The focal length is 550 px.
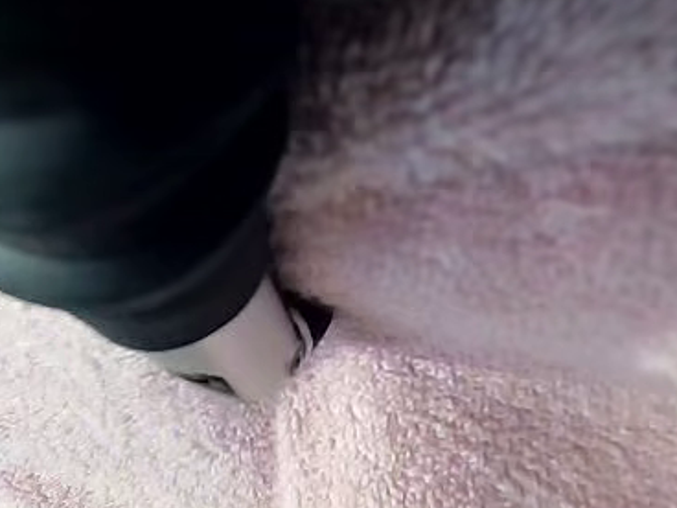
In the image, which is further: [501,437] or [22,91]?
[501,437]

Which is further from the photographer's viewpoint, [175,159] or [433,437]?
[433,437]

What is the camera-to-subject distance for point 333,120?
0.098 meters

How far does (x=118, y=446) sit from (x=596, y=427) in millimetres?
96

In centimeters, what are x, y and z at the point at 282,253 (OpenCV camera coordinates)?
(-1.1, 0.0, 10.7)

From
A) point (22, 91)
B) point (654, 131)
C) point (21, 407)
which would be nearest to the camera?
point (22, 91)

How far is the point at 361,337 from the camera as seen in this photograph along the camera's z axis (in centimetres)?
10.2

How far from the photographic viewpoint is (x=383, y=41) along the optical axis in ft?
0.299

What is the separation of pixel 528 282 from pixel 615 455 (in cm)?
3.5

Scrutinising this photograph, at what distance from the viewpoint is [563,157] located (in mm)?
91

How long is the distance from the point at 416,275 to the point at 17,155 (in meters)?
0.065

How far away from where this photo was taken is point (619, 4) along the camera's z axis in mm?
79

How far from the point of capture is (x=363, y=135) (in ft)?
0.319

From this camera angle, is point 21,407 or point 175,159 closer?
point 175,159

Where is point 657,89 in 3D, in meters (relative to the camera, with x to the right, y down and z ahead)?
(0.046, -0.024, 0.082)

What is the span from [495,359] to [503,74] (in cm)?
4.8

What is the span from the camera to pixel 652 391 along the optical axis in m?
0.101

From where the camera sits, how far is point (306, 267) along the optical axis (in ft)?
0.347

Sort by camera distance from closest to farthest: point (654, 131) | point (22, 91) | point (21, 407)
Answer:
point (22, 91)
point (654, 131)
point (21, 407)

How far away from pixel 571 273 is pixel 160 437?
0.284 ft

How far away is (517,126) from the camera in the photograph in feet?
0.294

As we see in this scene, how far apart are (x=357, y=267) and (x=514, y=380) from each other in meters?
0.035

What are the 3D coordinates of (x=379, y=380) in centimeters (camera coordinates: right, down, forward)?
(0.7, 2.3, 9.9)
